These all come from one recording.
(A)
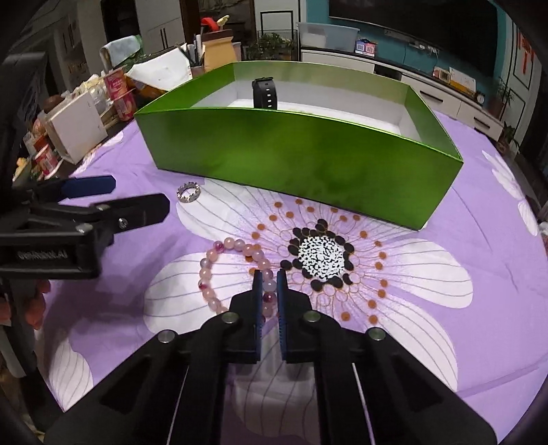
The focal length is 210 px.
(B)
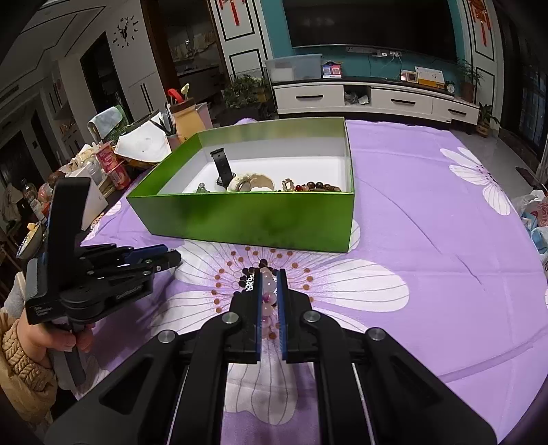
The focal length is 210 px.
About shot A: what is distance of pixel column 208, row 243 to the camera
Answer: 0.15 meters
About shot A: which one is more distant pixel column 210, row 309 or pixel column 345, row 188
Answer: Pixel column 345, row 188
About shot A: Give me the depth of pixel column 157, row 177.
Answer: 0.20 meters
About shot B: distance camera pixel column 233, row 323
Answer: 0.07 meters
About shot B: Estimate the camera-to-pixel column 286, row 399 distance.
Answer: 0.12 meters
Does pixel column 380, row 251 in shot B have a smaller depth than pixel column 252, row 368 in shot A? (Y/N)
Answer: N
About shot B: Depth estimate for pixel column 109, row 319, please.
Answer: 0.18 meters
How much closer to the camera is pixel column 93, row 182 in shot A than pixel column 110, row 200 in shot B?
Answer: 0.28 meters
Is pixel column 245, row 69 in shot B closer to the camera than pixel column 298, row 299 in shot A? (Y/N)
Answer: N
